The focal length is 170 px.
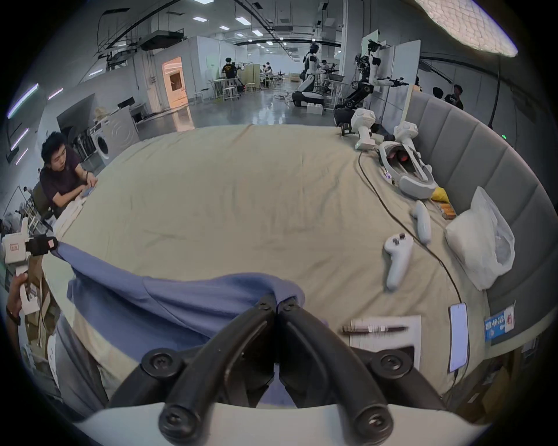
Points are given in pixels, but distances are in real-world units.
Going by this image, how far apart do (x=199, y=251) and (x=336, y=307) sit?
0.920ft

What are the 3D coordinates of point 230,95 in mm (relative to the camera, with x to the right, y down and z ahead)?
(-1532, -4034, 4041)

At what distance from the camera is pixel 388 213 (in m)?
0.38

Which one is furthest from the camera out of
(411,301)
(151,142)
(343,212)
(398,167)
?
(151,142)

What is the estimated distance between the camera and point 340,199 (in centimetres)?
40.9

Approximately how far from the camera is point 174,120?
3.30 meters

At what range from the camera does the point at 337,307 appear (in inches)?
9.58

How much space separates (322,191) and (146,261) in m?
0.47

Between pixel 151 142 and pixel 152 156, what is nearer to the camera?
pixel 152 156

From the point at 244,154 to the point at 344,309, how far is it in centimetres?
56.7

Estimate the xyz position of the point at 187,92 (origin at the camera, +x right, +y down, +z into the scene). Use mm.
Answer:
(-3608, -5155, 4473)

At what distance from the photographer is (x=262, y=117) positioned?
8.641 ft

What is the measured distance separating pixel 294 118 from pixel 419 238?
2.92 metres

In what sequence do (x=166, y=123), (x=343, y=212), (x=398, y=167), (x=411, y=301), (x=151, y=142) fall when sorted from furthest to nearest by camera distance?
(x=166, y=123) → (x=151, y=142) → (x=398, y=167) → (x=343, y=212) → (x=411, y=301)

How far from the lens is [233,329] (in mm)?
67

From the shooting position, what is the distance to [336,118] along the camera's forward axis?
2.07 metres

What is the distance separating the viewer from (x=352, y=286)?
266 millimetres

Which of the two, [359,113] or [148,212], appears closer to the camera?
[148,212]

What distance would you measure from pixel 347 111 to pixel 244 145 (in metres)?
2.07

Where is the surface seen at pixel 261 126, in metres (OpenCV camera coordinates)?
(-0.093, -0.524, 0.790)

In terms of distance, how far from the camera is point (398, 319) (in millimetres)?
214

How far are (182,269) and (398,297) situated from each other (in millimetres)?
423
